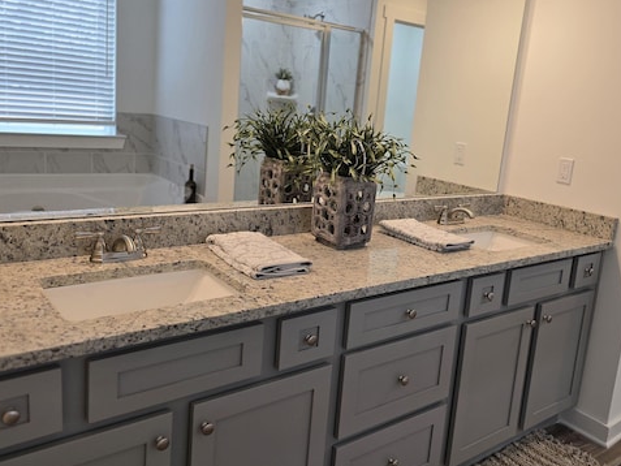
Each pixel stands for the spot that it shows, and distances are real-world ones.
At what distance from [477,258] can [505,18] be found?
128 cm

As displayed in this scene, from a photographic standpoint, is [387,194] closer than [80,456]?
No

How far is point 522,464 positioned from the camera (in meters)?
2.27

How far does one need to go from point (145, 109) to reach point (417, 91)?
1264 mm

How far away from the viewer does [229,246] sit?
1712 millimetres

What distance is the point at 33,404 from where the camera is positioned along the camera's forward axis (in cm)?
110

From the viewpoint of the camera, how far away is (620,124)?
7.41ft

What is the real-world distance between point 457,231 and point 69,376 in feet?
5.51

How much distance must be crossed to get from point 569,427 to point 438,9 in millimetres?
1972

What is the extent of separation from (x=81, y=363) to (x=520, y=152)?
7.18 feet

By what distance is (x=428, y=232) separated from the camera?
82.3 inches

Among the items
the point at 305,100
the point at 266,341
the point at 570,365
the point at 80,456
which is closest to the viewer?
the point at 80,456

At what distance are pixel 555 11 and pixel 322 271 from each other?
172 cm

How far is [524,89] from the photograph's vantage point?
8.49ft

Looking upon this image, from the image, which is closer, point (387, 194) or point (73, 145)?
point (73, 145)

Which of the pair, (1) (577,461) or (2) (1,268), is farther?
(1) (577,461)

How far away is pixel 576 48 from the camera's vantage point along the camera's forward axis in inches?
93.4

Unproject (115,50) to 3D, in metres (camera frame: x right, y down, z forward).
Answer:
(-0.56, -0.53, 1.61)

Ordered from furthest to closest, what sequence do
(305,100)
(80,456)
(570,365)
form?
(570,365) → (305,100) → (80,456)

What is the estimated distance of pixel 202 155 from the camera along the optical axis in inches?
72.6

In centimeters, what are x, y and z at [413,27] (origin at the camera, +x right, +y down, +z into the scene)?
(44, -87, 232)

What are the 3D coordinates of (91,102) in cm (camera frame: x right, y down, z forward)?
(-62, -37, 160)

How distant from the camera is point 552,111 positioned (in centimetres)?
249
